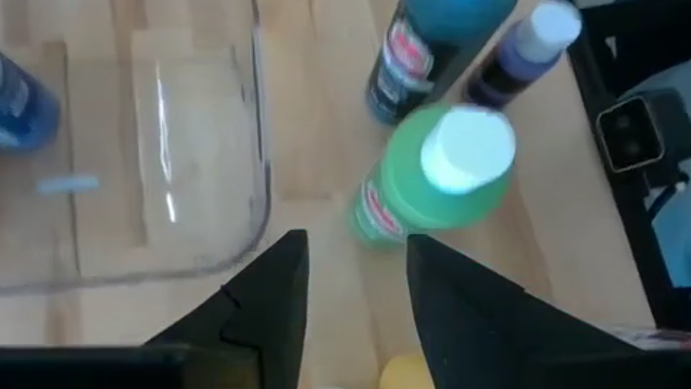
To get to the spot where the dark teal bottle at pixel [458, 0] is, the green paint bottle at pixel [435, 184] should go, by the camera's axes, 17 mm right, 77 mm up and 25 mm forward.
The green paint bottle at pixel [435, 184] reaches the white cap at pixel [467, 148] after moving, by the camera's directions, 7 mm right, 13 mm up and 16 mm back.
